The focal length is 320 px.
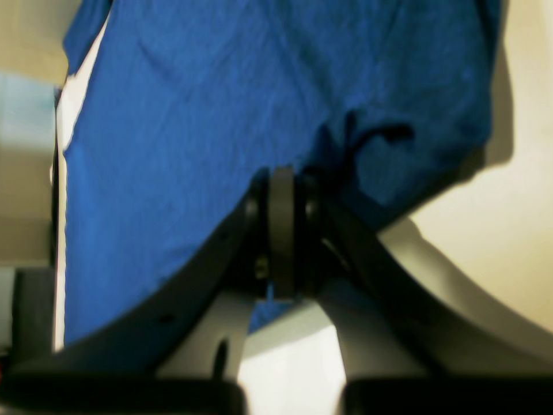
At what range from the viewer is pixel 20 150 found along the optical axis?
750mm

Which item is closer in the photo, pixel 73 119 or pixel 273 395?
pixel 273 395

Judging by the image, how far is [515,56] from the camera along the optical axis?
0.084 m

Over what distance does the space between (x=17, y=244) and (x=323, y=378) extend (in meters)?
0.778

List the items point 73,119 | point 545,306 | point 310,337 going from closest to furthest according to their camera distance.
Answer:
point 545,306 → point 310,337 → point 73,119

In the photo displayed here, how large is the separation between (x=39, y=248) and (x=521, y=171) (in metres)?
0.846

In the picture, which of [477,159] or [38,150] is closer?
[477,159]

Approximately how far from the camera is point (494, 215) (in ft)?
0.281

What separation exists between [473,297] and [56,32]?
2.575 ft

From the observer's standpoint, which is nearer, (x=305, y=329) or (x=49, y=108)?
(x=305, y=329)

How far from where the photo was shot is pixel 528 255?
3.09 inches

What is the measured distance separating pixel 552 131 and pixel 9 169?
90.8 cm

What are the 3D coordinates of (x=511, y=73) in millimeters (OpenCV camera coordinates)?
(68, -39, 85)

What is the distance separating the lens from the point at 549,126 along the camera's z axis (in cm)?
7.7

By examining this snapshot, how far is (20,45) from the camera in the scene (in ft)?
2.032

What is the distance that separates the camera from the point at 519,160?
3.22 inches

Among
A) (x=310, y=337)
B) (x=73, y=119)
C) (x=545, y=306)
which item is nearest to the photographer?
(x=545, y=306)

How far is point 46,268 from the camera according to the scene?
74.2cm

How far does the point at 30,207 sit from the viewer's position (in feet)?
2.373

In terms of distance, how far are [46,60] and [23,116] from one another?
193 mm

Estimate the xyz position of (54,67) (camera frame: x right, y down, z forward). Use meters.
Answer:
(-0.436, -0.277, 0.670)

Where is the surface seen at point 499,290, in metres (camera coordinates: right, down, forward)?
(0.063, 0.024, 0.083)

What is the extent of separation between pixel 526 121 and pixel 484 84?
1.6 centimetres
